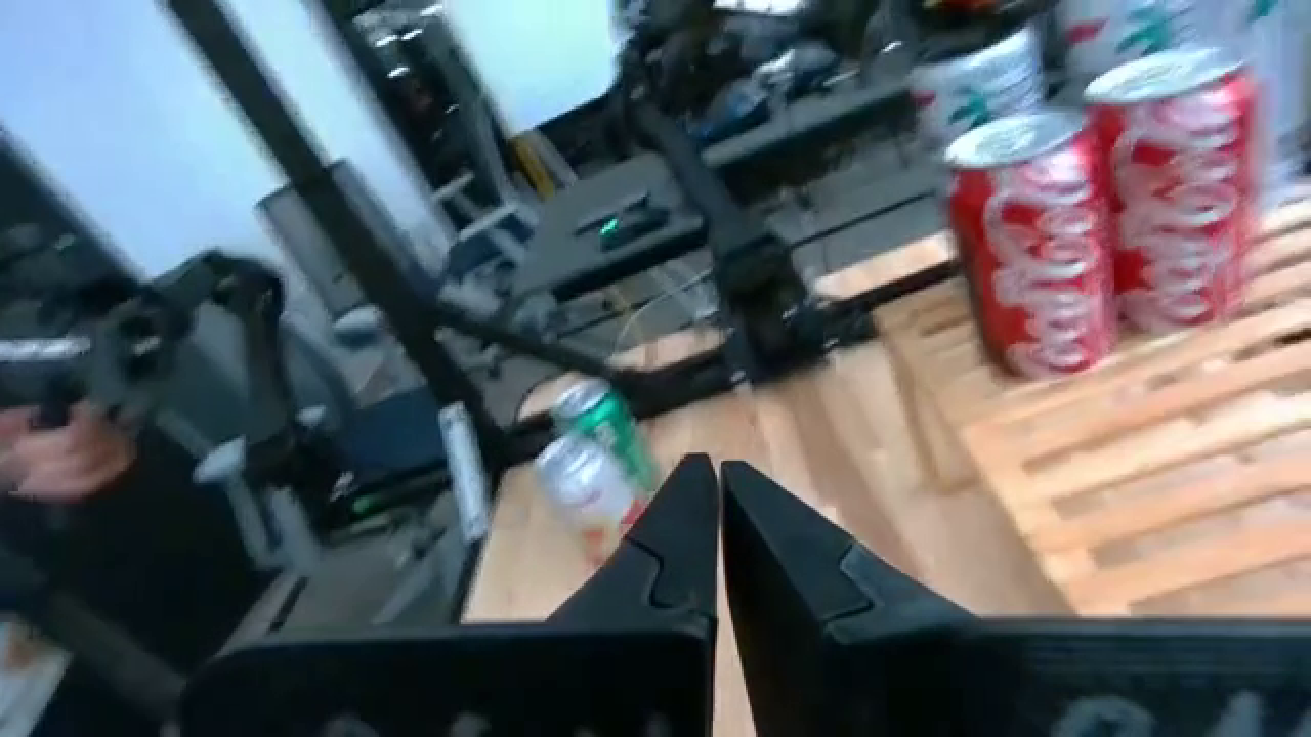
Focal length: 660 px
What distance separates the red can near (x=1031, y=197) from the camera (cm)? Roughly 28.3 cm.
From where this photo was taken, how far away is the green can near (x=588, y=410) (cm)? Depth: 60.4 cm.
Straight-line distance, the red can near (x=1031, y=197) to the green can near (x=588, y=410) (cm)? About 41.0 cm.
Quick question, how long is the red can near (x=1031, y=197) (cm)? Estimated 12.7 cm.
